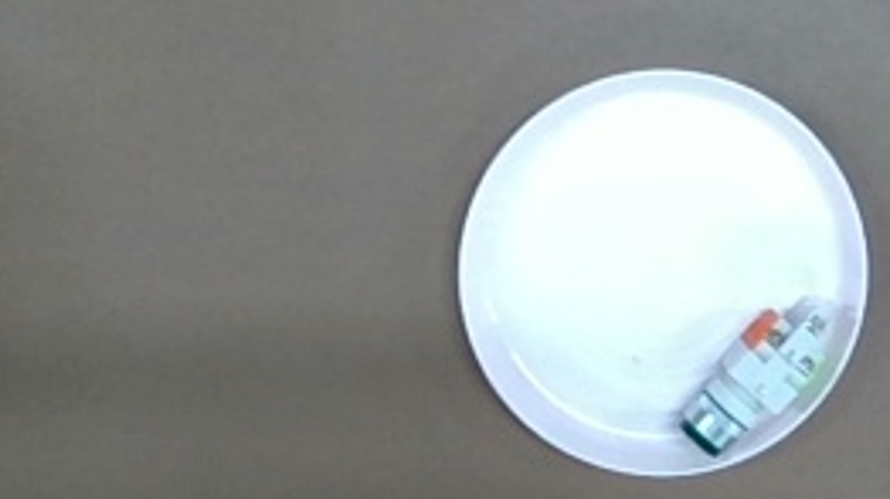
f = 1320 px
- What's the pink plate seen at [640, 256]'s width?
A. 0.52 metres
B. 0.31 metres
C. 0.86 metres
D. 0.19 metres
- D.
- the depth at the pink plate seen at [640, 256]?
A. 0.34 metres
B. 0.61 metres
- B.
